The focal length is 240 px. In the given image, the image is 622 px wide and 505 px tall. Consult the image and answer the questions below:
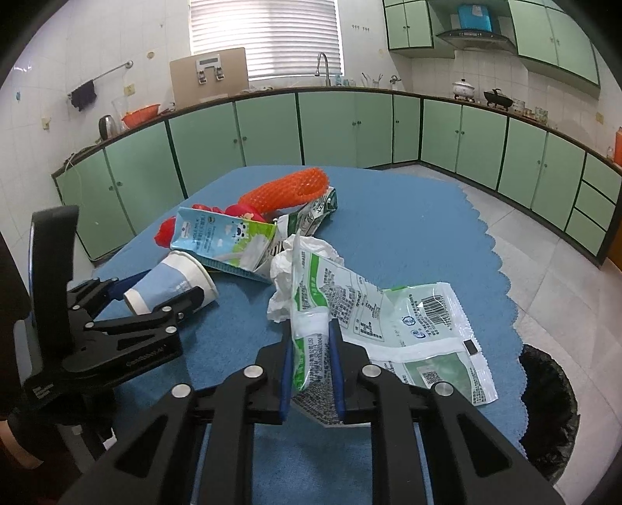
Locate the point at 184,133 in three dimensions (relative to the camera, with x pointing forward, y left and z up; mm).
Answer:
(1142, 778, 805)

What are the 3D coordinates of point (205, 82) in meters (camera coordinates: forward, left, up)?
(1.154, 0.729, 1.248)

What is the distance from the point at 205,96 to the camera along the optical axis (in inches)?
47.99

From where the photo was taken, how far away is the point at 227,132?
1280 millimetres

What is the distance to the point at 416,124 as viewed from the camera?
192.5 centimetres

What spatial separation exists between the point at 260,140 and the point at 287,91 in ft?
1.294

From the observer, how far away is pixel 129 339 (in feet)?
0.348

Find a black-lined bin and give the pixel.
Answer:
(544, 388)

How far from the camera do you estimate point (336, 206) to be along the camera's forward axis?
33.5 centimetres

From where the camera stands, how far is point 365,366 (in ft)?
0.254

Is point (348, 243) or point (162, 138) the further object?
point (162, 138)

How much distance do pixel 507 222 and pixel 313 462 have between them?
1.842 metres

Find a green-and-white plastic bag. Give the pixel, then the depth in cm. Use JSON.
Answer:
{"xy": [388, 310], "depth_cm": 17.5}

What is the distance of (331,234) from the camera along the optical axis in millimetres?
290

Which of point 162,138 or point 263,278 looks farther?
point 162,138

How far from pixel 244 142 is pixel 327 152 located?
64.1 centimetres

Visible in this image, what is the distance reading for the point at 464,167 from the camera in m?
1.747

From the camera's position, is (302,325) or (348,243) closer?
(302,325)

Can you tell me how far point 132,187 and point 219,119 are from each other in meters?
0.697
